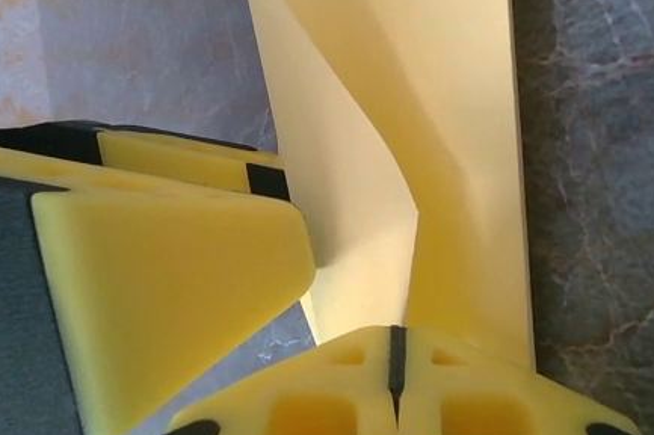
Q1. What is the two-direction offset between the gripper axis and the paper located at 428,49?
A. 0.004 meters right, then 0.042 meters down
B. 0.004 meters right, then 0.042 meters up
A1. B. 0.004 meters right, then 0.042 meters up

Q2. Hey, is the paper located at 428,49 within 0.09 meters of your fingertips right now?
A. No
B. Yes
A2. B. Yes

